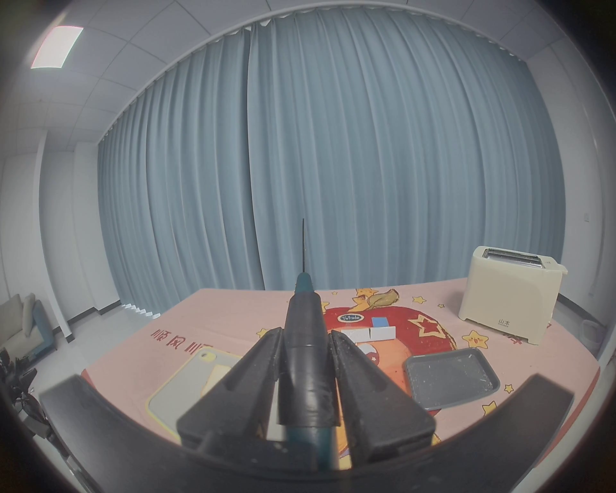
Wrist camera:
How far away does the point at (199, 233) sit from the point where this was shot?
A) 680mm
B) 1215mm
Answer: B
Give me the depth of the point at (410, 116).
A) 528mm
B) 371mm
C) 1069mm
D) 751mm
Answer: D
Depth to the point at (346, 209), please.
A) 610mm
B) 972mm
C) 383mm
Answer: B
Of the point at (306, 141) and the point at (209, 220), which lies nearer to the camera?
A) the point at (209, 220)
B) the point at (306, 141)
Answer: B
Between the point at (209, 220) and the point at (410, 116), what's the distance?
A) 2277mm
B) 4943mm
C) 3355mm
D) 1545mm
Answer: D
